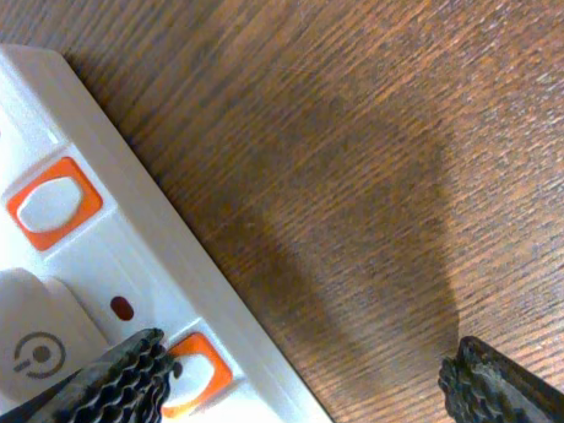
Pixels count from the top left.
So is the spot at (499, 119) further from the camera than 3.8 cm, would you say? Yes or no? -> yes
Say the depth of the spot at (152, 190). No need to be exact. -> 11 cm
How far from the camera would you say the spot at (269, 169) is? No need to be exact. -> 11 cm
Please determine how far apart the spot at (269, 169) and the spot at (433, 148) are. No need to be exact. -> 4 cm
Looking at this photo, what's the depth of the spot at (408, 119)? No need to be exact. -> 9 cm
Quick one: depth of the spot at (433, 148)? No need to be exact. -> 9 cm
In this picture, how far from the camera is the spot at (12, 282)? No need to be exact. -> 9 cm
